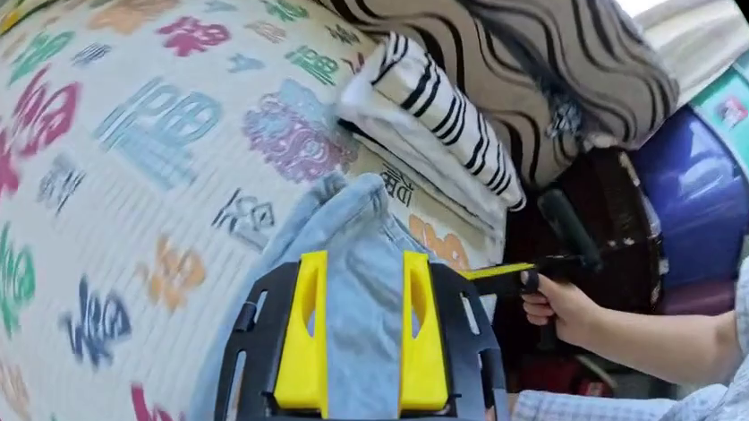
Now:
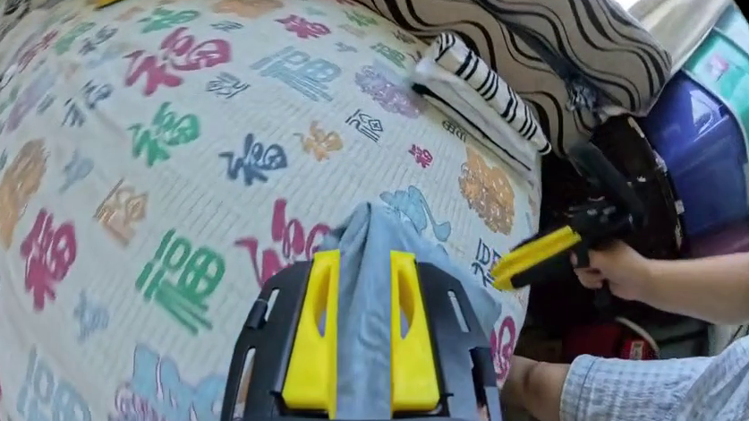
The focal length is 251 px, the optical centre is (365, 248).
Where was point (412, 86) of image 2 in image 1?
[338, 121]
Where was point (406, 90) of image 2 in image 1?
[326, 130]
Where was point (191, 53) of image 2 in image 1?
[36, 120]
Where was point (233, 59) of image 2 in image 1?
[75, 123]
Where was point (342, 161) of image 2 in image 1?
[206, 305]
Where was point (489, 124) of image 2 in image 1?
[447, 177]
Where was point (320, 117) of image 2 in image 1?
[173, 224]
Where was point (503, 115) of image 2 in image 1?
[467, 166]
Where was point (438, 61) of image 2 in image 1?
[377, 86]
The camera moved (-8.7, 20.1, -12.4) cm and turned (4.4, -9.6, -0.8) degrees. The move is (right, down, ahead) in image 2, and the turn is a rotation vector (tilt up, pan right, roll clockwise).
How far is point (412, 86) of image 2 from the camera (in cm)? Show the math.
In image 1: (338, 121)
Lens distortion: too large to triangulate
Depth by eye ≈ 50.7 cm
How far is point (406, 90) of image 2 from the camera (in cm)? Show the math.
In image 1: (326, 130)
Lens distortion: too large to triangulate
Depth by eye ≈ 49.4 cm
